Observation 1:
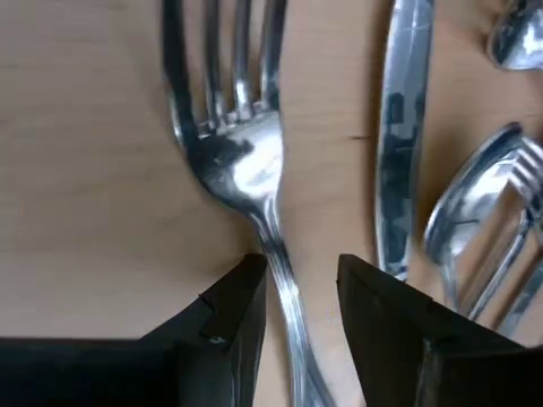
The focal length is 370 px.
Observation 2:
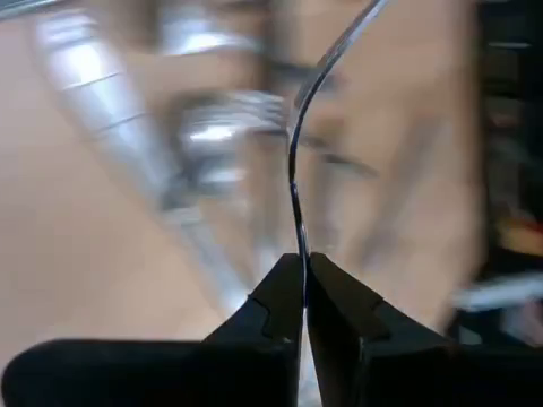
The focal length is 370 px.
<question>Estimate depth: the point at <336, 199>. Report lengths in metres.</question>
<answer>about 0.306 metres</answer>
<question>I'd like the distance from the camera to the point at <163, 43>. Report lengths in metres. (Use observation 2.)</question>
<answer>about 0.183 metres</answer>
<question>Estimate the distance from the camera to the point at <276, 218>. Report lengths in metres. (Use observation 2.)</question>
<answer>about 0.254 metres</answer>
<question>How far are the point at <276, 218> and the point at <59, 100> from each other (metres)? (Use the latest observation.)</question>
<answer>about 0.150 metres</answer>
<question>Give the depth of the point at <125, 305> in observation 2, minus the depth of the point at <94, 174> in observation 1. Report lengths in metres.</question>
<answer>0.103 metres</answer>
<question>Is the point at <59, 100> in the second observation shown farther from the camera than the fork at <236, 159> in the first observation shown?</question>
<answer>yes</answer>
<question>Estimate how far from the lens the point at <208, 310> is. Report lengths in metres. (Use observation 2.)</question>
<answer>about 0.216 metres</answer>
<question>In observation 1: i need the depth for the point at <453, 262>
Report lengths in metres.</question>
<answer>about 0.148 metres</answer>
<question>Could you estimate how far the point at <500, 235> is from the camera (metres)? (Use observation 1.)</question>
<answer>about 0.174 metres</answer>
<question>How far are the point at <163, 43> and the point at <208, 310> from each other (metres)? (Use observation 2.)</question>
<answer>about 0.149 metres</answer>
